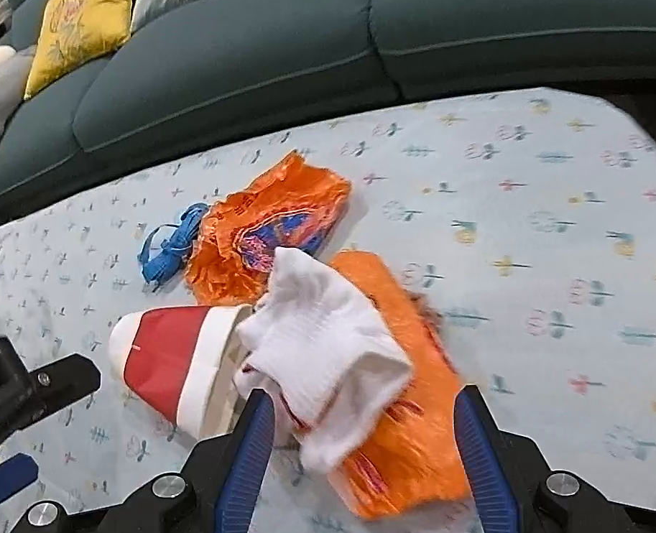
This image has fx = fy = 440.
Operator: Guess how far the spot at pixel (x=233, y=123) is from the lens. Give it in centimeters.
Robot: 80.2
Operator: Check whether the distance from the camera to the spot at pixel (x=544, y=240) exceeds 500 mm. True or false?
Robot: False.
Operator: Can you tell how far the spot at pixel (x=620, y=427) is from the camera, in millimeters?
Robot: 171
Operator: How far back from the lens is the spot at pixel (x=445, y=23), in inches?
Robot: 23.1
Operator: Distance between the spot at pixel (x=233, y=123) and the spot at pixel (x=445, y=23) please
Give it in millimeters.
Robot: 423
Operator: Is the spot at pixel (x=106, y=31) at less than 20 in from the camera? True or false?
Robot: False.
